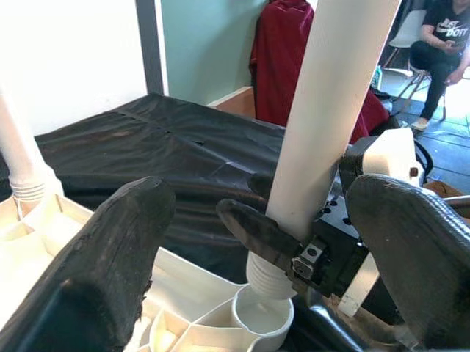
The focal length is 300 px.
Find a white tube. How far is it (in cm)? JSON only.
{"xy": [349, 29], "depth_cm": 13.4}
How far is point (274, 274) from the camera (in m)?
0.221
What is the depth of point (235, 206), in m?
0.207
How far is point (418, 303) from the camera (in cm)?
6.9
